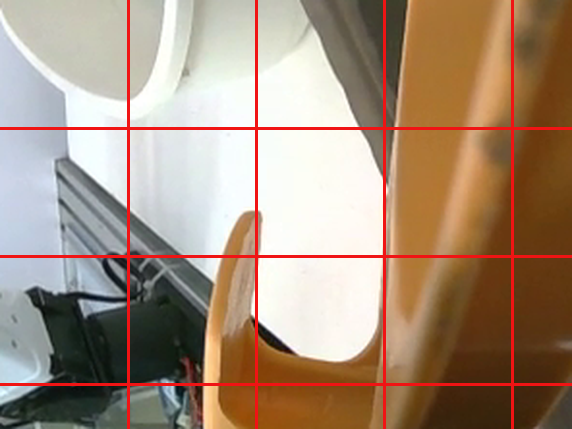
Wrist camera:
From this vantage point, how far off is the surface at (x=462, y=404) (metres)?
0.078 metres
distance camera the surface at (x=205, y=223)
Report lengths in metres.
0.554 metres
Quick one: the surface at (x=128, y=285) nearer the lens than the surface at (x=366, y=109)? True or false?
False
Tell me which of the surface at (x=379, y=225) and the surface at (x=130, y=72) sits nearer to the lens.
The surface at (x=379, y=225)
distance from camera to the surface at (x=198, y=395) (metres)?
0.589 metres
